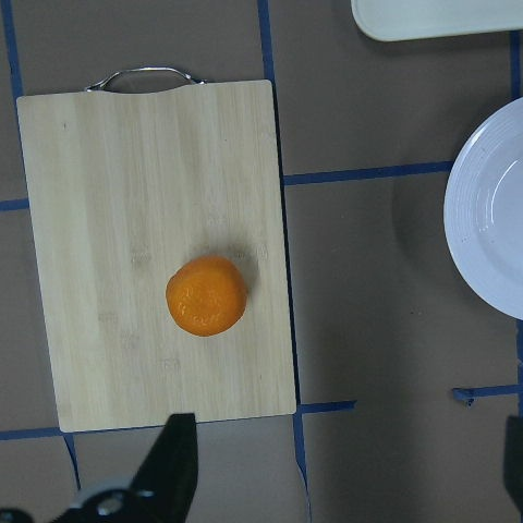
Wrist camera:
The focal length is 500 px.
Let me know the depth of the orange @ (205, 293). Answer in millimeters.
around 437mm
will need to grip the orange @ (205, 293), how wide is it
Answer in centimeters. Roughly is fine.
around 7cm
